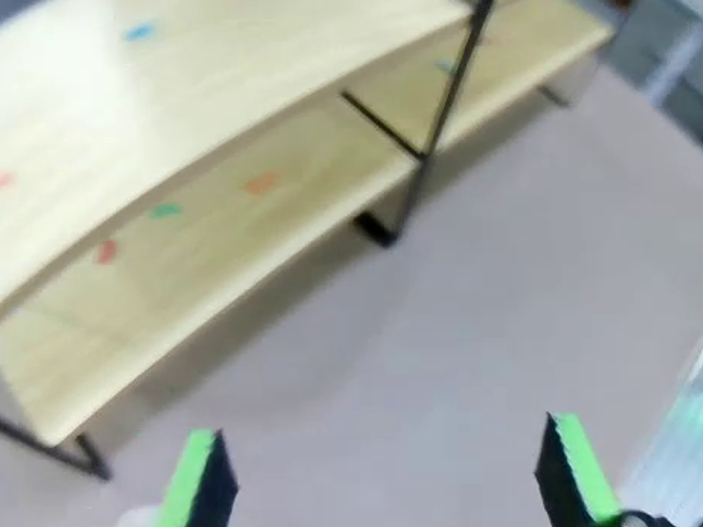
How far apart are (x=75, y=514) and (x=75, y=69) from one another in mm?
417

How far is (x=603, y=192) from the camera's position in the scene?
744 millimetres

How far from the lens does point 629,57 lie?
87.85 inches

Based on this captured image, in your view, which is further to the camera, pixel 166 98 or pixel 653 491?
pixel 653 491

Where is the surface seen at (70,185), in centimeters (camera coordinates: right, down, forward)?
(-13.9, -4.0, 24.8)

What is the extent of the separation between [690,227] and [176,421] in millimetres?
765

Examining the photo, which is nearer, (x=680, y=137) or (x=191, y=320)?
(x=191, y=320)

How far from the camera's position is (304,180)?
48.7 centimetres

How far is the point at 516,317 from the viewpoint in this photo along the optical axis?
0.632 m

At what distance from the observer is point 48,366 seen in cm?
37.7

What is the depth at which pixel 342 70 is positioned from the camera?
30.7cm

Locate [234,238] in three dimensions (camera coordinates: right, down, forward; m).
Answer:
(-0.097, -0.021, 0.451)

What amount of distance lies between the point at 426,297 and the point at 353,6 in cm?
36.7

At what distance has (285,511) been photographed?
500mm

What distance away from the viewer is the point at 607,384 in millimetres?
608

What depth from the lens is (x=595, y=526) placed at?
0.091 meters

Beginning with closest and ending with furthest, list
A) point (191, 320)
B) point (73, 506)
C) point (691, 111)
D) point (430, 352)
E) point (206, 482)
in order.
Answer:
point (206, 482)
point (191, 320)
point (73, 506)
point (430, 352)
point (691, 111)

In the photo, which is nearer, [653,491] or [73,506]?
[73,506]

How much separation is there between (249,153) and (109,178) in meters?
0.251

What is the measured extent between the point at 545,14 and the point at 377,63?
1.555ft

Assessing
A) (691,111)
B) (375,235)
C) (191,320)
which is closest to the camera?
(191,320)

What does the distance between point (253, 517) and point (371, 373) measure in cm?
19.4

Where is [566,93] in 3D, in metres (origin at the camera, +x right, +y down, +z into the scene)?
(0.347, -0.283, 0.831)
